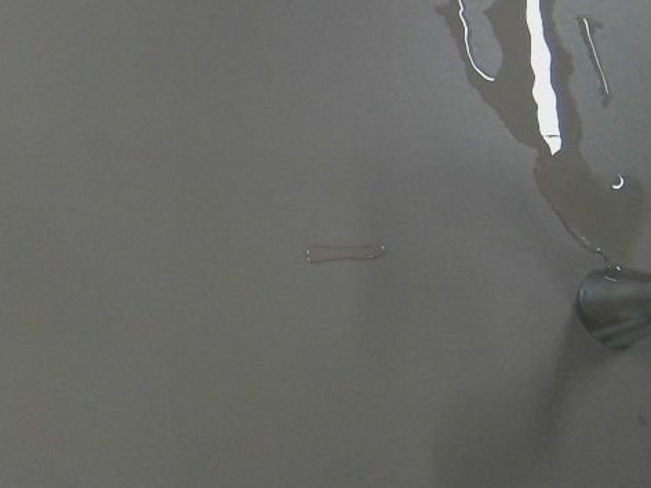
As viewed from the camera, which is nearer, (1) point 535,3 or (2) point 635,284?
(2) point 635,284

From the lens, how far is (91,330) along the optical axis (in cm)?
26.1

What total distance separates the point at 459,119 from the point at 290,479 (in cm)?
18.7

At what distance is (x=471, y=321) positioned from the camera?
30.0cm

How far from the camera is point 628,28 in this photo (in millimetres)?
354

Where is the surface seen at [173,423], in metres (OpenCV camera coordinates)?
(-0.062, 0.073, 0.262)

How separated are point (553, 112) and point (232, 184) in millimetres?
172

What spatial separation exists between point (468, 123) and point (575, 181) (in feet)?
0.210

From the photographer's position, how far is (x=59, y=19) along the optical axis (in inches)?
11.12

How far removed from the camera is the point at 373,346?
28.7 centimetres

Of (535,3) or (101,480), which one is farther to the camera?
(535,3)

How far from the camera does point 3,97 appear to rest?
271 millimetres

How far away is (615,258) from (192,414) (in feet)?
0.722

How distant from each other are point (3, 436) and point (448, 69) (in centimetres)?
25.8

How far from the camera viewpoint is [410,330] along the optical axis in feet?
0.959

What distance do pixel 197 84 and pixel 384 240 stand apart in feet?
0.364

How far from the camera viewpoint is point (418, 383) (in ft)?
0.946

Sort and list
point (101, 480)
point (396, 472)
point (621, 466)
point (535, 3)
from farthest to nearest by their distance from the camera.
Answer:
point (535, 3) → point (621, 466) → point (396, 472) → point (101, 480)

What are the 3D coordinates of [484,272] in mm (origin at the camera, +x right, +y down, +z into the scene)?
(76, 14, 306)

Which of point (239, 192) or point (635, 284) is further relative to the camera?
point (635, 284)

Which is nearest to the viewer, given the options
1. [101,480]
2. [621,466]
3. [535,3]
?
[101,480]

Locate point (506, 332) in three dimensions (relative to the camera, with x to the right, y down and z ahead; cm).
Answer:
(8.6, 4.2, 30.3)

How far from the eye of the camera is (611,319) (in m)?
0.316
